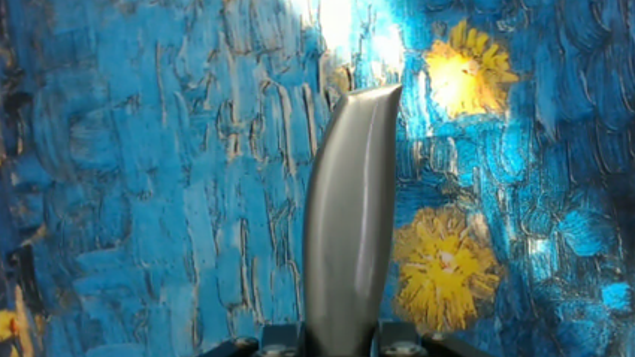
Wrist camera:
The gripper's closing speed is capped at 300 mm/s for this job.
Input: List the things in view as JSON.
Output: ["grey curved blade-like object", "blue textured surface", "yellow flower-like shapes", "dark gripper parts"]
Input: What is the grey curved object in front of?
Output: It is in front of a blue textured surface with yellow flower-like shapes.
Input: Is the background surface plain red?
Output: No, it is mostly blue with a rough, painted-looking texture.
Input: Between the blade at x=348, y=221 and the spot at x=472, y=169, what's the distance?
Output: Approx. 20.2 centimeters.
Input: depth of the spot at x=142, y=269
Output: Approx. 36.5 centimeters.
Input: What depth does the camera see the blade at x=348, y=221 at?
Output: Approx. 16.0 centimeters.
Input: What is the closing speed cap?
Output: 300 mm/s
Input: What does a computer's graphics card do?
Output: It processes and renders images for display on a screen.
